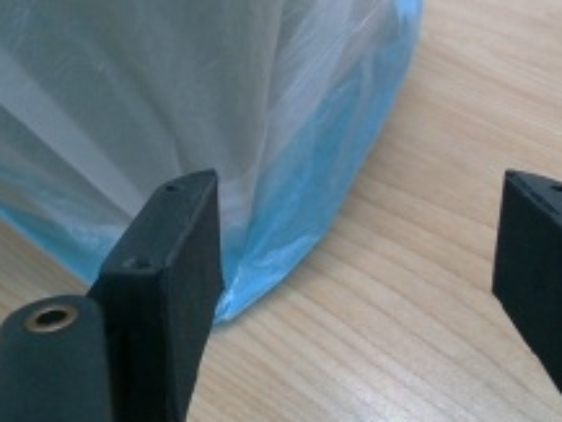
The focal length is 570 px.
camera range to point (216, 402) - 16.0 centimetres
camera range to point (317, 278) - 18.5 centimetres
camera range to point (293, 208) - 18.6 centimetres
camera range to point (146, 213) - 8.7 centimetres
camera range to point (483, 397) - 15.1 centimetres
